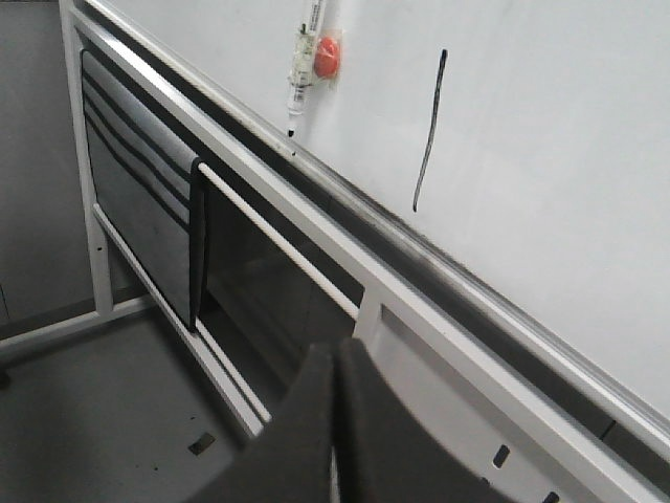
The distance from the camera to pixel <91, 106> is 0.84 m.
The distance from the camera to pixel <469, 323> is 0.35 m.
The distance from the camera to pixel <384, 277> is 0.40 m.
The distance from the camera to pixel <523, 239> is 0.29 m.
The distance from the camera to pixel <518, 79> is 0.27 m.
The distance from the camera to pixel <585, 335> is 0.28 m.
